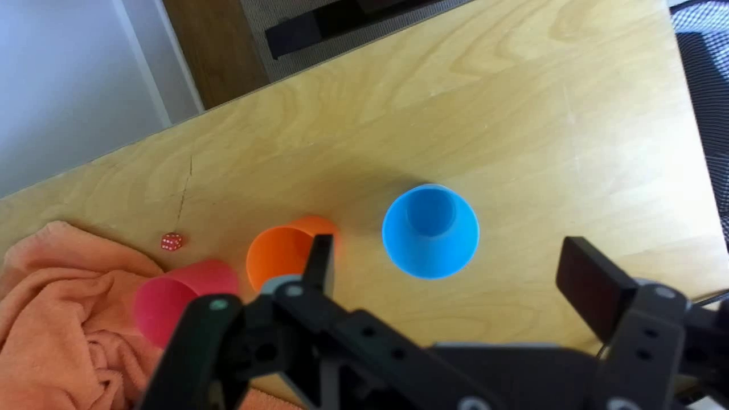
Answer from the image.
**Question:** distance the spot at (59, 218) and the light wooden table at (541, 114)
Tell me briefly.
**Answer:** Around 53.3 cm, point to point.

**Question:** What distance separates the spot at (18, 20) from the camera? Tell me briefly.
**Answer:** Approximately 76.3 cm.

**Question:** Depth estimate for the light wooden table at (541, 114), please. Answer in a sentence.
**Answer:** The light wooden table at (541, 114) sits about 37.6 cm away.

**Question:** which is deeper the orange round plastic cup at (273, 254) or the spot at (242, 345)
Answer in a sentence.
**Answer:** The farther one is the orange round plastic cup at (273, 254).

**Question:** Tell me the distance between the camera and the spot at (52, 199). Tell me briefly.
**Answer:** Somewhere near 48.2 cm.

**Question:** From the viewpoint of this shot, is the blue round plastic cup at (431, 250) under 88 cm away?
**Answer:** Yes

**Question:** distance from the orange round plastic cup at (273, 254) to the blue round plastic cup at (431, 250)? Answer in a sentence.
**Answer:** It comes to 14.8 cm.

